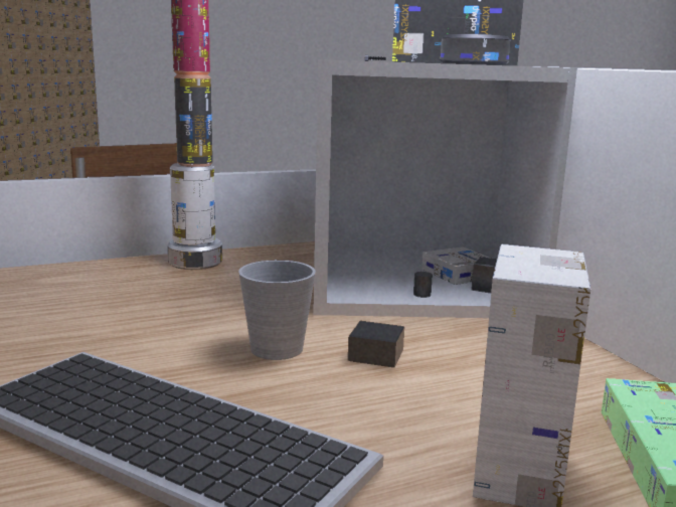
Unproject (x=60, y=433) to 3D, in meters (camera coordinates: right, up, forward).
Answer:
(-0.228, -0.148, 0.567)

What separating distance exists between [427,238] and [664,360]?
49.1 cm

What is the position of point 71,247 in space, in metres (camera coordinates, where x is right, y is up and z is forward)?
(-0.435, 0.009, 1.126)

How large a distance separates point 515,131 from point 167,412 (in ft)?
2.236

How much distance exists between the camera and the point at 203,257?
1054mm

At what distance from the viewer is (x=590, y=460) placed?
1.878ft

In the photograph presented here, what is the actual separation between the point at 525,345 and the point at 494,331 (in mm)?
23

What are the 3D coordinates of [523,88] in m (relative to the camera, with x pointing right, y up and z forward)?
(0.271, 0.241, 0.992)

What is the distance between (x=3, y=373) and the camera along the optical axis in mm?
701

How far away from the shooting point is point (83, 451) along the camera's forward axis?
54.3 cm

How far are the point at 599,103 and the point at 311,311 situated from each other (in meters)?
0.432

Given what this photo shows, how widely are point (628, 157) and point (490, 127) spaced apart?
1.229ft

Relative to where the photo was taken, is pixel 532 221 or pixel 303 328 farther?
pixel 532 221

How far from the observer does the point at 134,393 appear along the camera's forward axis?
632 millimetres

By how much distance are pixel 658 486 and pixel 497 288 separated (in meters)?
0.192

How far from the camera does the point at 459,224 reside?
1.136 metres

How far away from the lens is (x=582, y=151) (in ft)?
2.640

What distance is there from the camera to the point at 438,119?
42.86 inches

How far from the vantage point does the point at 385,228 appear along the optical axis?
1136 mm
